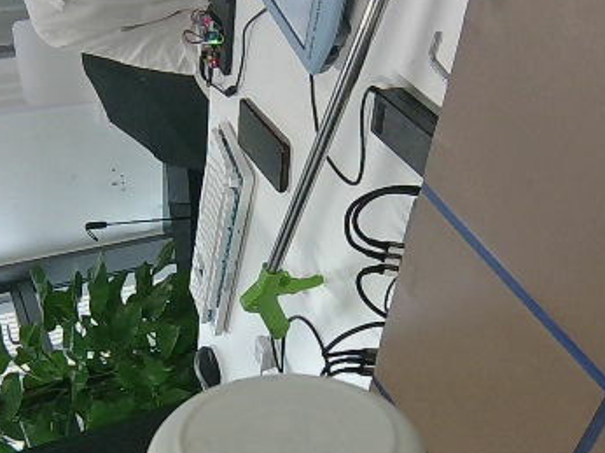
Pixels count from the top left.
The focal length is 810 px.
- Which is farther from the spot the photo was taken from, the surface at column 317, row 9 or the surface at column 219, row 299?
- The surface at column 219, row 299
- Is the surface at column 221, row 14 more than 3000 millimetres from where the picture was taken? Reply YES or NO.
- NO
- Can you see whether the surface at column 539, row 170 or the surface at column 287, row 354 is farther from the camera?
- The surface at column 287, row 354
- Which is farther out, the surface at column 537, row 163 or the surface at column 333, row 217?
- The surface at column 333, row 217
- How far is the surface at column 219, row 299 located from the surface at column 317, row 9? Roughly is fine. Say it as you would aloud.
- Six hundred ninety-eight millimetres
